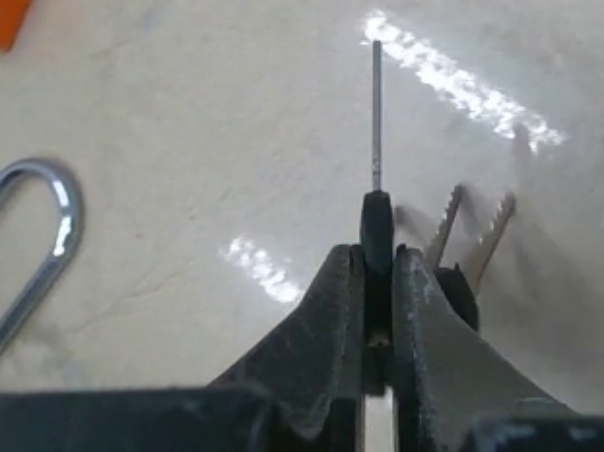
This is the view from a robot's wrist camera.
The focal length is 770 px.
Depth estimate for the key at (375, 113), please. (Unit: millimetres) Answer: 225 millimetres.
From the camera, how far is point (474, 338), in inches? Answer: 3.8 inches.
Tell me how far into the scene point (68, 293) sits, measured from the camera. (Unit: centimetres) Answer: 28.6 centimetres.
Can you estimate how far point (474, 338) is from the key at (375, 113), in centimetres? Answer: 13.7 centimetres.
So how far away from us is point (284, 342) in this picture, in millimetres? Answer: 98 millimetres.
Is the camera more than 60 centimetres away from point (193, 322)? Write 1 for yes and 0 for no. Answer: 0
